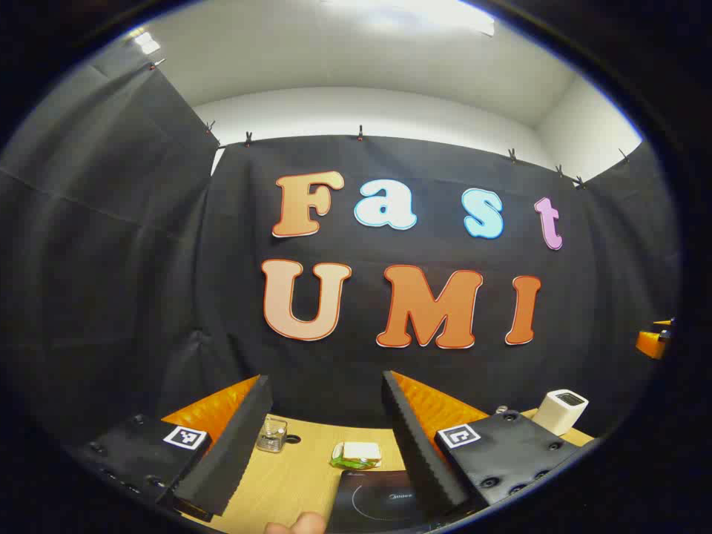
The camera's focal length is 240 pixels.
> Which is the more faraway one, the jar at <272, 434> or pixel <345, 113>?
pixel <345, 113>
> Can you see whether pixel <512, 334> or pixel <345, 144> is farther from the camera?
pixel <345, 144>
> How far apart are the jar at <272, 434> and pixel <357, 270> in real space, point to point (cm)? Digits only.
65.2
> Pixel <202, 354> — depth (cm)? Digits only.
72.4
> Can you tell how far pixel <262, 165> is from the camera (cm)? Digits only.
96.0
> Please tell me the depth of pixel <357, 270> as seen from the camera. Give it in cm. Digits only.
81.7
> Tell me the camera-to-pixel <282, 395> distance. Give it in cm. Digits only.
73.6
